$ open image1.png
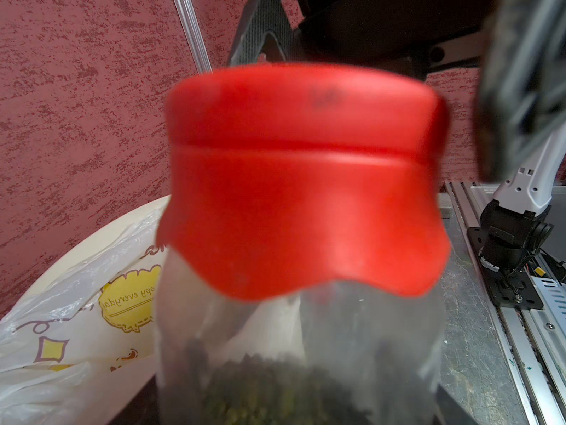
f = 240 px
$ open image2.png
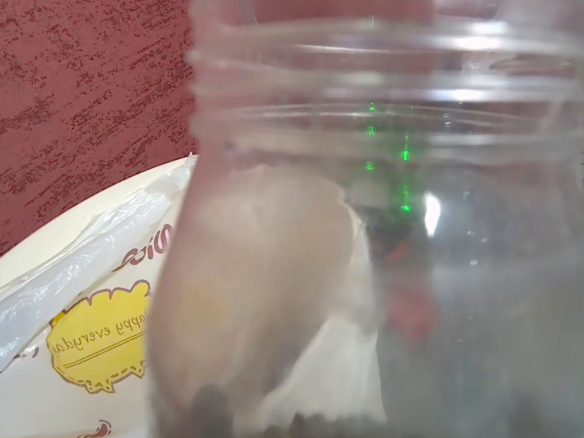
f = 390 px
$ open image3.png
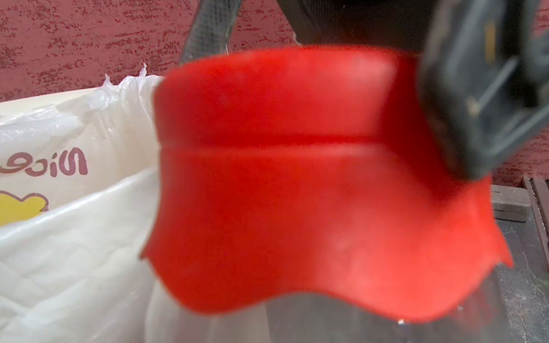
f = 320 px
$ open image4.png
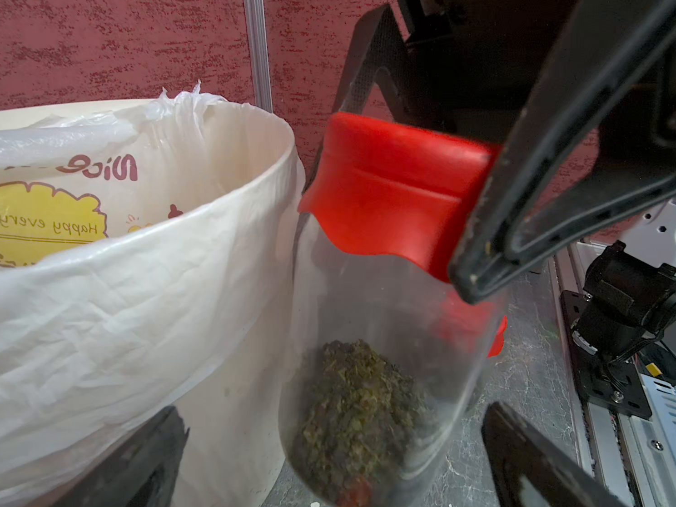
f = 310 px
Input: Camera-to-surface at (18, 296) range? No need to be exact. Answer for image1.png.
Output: Maybe 40 cm.
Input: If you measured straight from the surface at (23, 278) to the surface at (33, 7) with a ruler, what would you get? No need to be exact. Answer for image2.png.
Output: I get 39 cm.
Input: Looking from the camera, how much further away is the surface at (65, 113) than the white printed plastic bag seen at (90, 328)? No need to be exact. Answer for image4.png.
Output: Just about 15 cm.
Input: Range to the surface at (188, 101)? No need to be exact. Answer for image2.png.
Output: About 76 cm.
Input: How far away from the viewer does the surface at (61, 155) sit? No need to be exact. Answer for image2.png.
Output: 58 cm, roughly.
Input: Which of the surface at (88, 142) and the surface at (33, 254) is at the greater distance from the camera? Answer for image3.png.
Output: Looks like the surface at (88, 142).
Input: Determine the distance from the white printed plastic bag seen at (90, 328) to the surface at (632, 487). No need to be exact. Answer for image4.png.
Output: Best guess: 48 cm.
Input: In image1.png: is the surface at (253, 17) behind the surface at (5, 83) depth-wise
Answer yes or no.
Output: No
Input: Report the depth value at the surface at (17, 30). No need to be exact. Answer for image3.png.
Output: 53 cm.
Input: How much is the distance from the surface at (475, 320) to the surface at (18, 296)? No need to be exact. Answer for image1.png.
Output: I get 78 cm.
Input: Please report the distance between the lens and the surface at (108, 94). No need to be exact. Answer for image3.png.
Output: About 31 cm.
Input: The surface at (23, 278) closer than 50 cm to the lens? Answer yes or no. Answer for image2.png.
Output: Yes
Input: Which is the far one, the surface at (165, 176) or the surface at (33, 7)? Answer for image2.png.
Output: The surface at (33, 7) is more distant.
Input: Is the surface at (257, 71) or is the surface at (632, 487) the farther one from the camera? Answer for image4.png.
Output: The surface at (257, 71) lies farther out.
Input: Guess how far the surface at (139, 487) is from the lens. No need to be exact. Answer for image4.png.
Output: It's 7 cm away.
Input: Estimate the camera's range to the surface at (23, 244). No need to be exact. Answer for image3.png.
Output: Somewhere near 10 cm.
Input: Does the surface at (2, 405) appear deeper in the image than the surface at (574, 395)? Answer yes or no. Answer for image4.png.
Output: No
